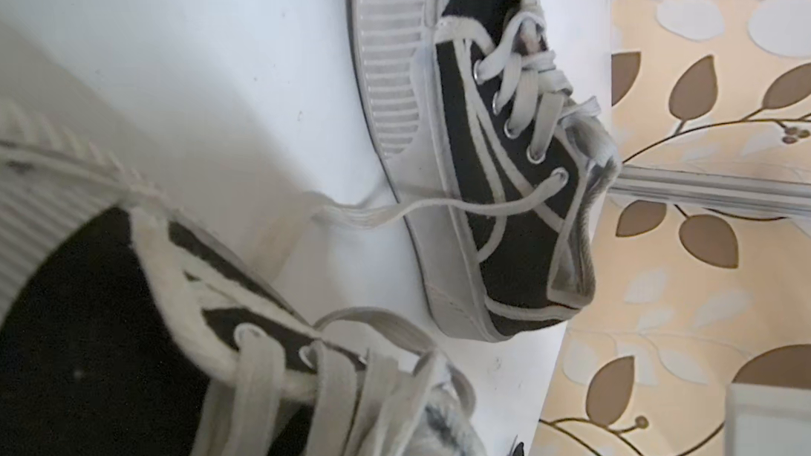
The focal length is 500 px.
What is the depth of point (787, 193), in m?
0.708
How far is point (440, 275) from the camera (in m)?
0.265
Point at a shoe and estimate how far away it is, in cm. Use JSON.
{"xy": [480, 129], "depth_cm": 19.9}
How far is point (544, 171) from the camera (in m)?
0.219
